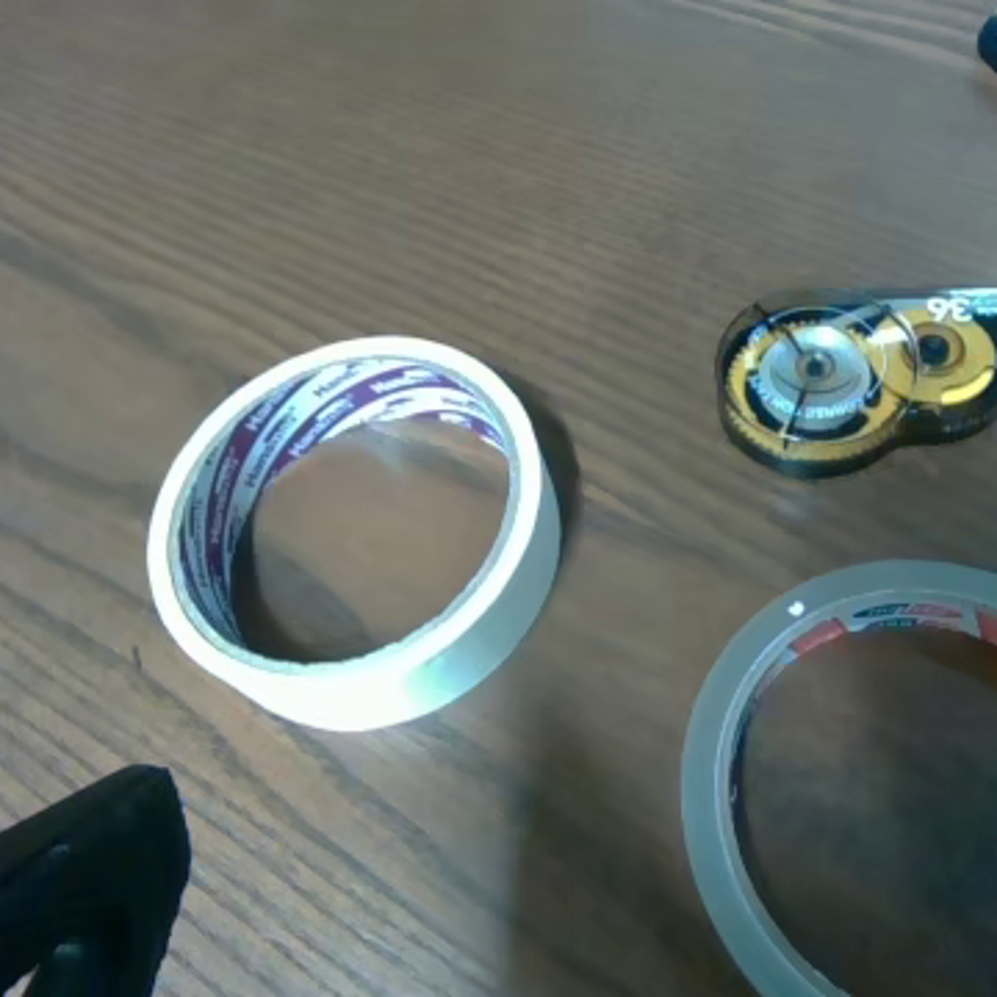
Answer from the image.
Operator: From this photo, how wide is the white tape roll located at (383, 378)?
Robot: Around 8.8 centimeters
